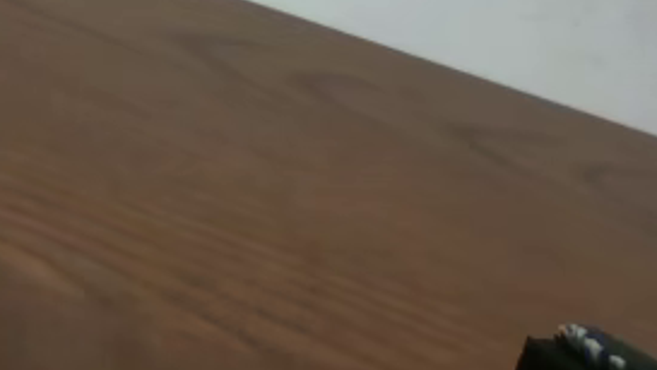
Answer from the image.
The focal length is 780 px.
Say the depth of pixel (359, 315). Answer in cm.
The depth is 37.7 centimetres.
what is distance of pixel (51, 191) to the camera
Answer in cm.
That's 35.6 centimetres.
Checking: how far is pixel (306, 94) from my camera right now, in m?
It's 0.526 metres away.
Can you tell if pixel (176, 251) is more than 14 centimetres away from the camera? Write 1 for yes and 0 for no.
1
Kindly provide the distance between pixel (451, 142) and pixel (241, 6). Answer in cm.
approx 18.9 centimetres
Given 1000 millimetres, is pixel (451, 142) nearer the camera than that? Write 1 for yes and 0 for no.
1
